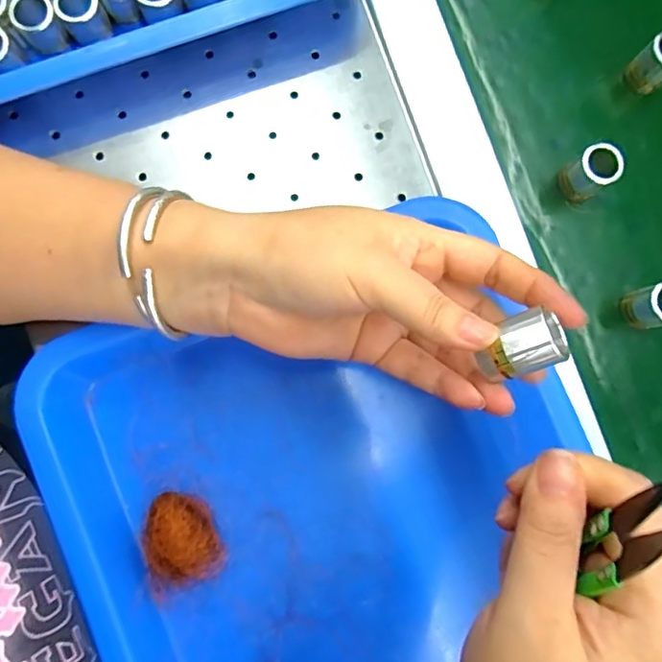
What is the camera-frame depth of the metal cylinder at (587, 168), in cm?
30.7
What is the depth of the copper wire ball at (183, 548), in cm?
27.5
